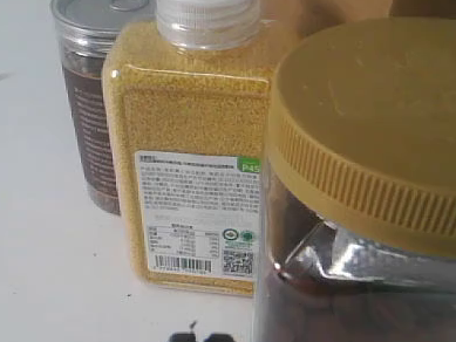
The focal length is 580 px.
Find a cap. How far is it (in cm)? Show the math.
Pixel: (208, 4)
Opposite edges: (157, 8), (259, 8)
Size in pixels = 259 - 157 = 102 px
Actual size ≈ 3.9 cm
Depth = focal length * actual size / size in pixels = 580 * 3.9 / 102 = 22.2 cm
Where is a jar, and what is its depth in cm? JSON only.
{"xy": [413, 310], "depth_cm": 15.1}
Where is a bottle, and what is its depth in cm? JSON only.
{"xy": [186, 77], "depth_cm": 21.9}
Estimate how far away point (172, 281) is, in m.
0.302
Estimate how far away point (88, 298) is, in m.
0.307
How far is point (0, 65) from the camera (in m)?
0.513
